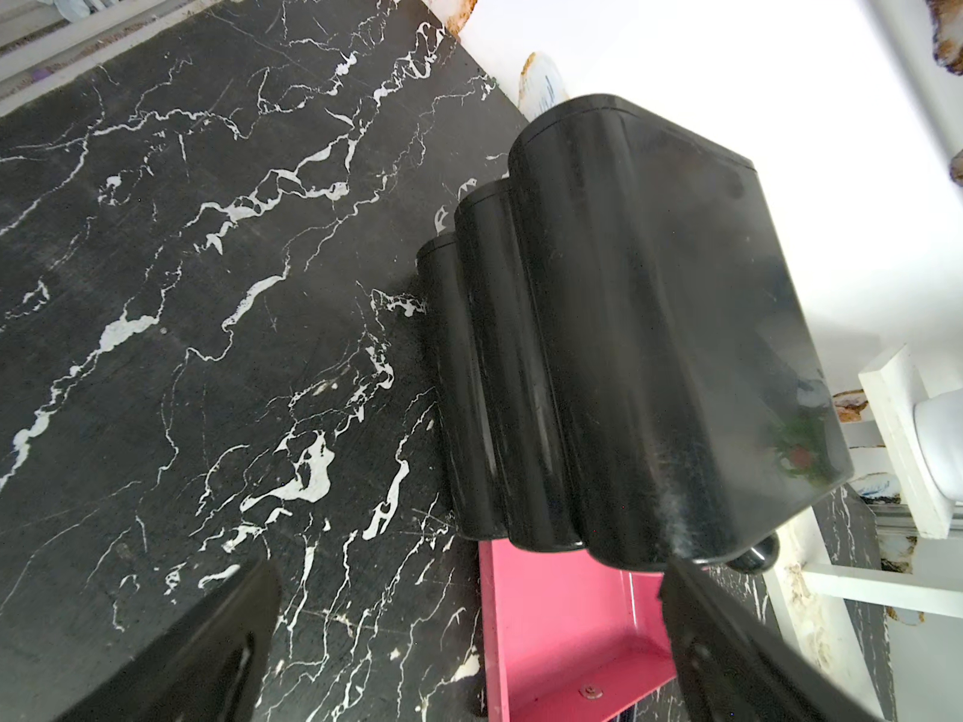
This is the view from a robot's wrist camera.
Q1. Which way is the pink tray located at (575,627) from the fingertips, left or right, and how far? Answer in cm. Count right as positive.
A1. 8.0

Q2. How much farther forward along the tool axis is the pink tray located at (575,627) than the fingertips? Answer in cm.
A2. 12.9

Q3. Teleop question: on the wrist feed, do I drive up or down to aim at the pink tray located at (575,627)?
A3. down

